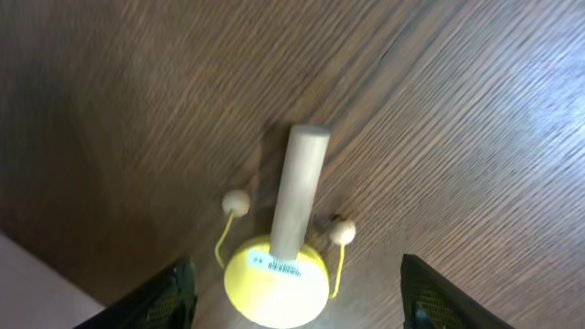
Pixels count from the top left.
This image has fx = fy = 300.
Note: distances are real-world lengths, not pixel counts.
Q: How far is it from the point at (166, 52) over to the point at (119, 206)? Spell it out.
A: Three inches
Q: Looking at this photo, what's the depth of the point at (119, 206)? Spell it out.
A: Six inches
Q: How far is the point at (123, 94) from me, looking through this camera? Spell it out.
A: Five inches
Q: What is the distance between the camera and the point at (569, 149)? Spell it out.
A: Five inches
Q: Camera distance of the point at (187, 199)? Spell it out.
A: Six inches
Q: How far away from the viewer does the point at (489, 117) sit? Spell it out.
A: Five inches
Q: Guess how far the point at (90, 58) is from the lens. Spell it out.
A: Five inches
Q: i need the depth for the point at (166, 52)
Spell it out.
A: Five inches
